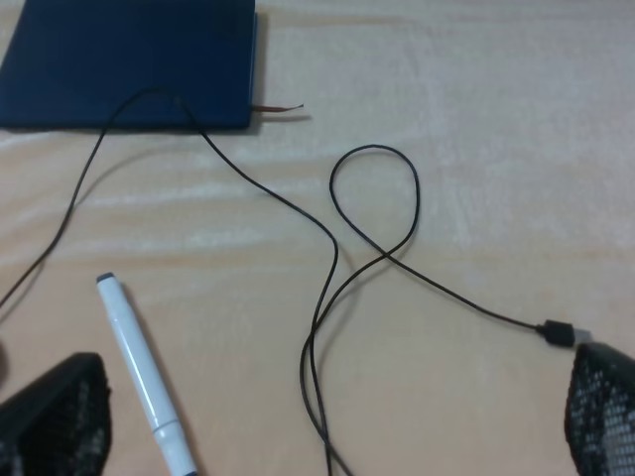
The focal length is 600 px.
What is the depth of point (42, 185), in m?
0.46
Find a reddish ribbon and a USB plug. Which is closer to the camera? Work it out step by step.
Reddish ribbon: at (279, 109), depth ≈ 49.6 cm
USB plug: at (558, 332), depth ≈ 39.6 cm
Depths: 39.6 < 49.6
Closer: USB plug
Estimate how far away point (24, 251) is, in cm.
42.7
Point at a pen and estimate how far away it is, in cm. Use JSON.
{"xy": [144, 372], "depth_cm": 37.4}
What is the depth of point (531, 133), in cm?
49.6
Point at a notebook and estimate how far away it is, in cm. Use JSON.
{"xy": [130, 59], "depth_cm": 50.8}
